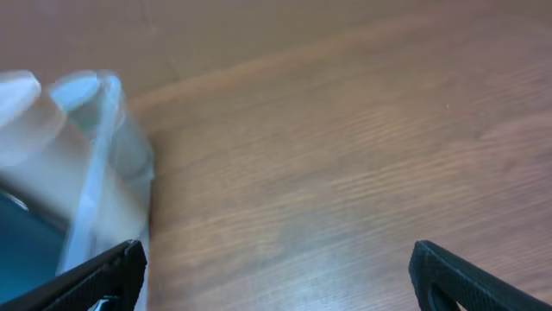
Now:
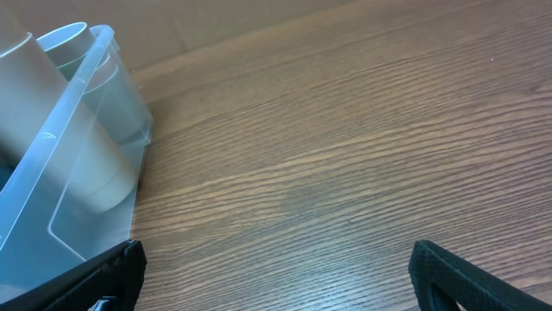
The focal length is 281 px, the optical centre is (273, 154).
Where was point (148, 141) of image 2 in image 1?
[153, 176]
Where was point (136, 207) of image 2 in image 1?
[150, 243]
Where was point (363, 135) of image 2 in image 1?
[344, 176]
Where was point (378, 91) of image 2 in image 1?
[355, 133]
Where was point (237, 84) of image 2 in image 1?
[231, 119]
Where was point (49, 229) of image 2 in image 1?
hidden
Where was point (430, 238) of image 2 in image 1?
[396, 270]
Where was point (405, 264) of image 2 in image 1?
[378, 291]
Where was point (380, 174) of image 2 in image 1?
[358, 213]
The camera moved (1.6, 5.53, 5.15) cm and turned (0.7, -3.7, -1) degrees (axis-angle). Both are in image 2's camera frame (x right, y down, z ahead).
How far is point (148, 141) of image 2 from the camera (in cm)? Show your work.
Match in image 1: (153, 176)
Lens distortion: small
Without the rotation = (153, 176) rotated by (-0.7, 3.7, 1) degrees = (173, 177)
Shift in y = 177 - 141 = 36 px
Pixels from centre = 177 - 154 = 23 px
Depth = (focal length * move down - pixels from centre * move ahead) / shift = (281 * 5.53 - 23 * 5.15) / 36 = (1553.93 - 118.45) / 36 = 1435.48 / 36 = 39.9 cm
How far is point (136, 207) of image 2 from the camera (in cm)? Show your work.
Match in image 1: (150, 243)
Lens distortion: small
Without the rotation = (150, 243) rotated by (-0.7, 3.7, 1) degrees = (169, 242)
Shift in y = 242 - 207 = 35 px
Pixels from centre = 242 - 154 = 88 px
Depth = (focal length * move down - pixels from centre * move ahead) / shift = (281 * 5.53 - 88 * 5.15) / 35 = (1553.93 - 453.2) / 35 = 1100.73 / 35 = 31.4 cm
